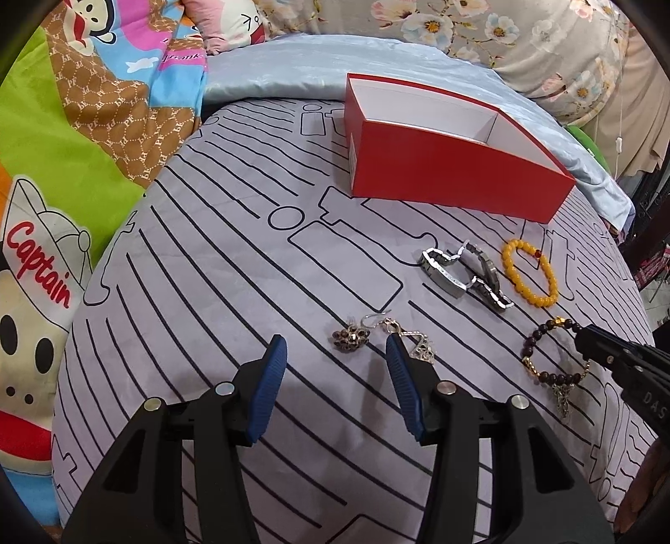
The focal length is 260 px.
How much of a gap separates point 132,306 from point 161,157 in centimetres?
25.3

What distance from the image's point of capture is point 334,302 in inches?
5.69

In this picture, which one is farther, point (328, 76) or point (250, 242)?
point (328, 76)

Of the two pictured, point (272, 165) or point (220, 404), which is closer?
point (220, 404)

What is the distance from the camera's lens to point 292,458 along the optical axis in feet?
0.32

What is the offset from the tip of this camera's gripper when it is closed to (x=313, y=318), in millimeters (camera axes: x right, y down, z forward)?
(-11, -10, 8)

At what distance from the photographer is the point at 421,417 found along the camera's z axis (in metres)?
0.07

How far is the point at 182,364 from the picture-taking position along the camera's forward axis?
114mm

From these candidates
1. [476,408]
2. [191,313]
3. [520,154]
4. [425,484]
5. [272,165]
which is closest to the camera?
[476,408]

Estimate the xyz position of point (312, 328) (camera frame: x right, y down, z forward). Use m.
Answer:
(-0.012, 0.030, 0.135)

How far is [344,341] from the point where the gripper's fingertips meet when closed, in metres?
0.005

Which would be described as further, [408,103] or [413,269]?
[408,103]

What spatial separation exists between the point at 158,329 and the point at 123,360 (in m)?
0.03

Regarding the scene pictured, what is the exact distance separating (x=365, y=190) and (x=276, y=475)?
19.4 cm

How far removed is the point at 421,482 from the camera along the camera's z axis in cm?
9.0

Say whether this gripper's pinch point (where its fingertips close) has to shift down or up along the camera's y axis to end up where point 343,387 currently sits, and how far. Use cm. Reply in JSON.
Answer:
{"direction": "down", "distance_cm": 2.3}

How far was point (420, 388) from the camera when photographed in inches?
3.05

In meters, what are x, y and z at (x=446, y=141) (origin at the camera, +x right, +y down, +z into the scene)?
(0.077, -0.090, 0.150)

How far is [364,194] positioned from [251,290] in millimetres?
114

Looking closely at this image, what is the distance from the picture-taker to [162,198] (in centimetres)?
18.1

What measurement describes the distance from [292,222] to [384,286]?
7.6cm

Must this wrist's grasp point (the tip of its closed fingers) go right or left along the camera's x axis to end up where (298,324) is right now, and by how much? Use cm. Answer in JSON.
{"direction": "left", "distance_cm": 1.9}

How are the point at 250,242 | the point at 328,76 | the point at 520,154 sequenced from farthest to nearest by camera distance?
the point at 328,76 → the point at 520,154 → the point at 250,242

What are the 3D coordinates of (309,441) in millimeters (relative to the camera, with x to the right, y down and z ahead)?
(-12, 80, 102)

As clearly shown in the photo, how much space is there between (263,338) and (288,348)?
0.01 m

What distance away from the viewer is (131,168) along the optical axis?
0.24 metres

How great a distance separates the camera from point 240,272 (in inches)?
5.86
